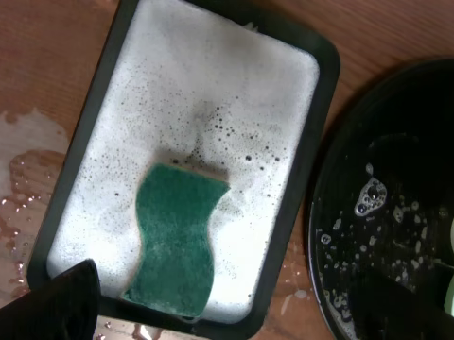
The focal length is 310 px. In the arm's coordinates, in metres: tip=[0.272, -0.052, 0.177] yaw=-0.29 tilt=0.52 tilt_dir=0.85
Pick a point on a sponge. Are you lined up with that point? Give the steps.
Sponge: pixel (177, 235)
Going straight down, the gripper lands at: (177, 214)
Error right in the image ~ 0.000 m
Error up in the image ~ -0.017 m
Image right, in the arm's axes = (cos(yaw), sin(yaw)) = (cos(-0.29), sin(-0.29)) = (0.958, -0.286)
Image up, in the arm's axes = (-sin(yaw), cos(yaw)) = (0.286, 0.958)
Move = error right * image right + error up * image up = 0.000 * (0.958, -0.286) + (-0.017) * (0.286, 0.958) = (-0.005, -0.016) m
Goal = tip + move = (0.272, -0.052) + (-0.005, -0.016) = (0.267, -0.068) m
Distance to move = sqrt((-0.005)**2 + (-0.016)**2) = 0.017 m
Lined up (within 0.02 m)? 0.017 < 0.02, so yes
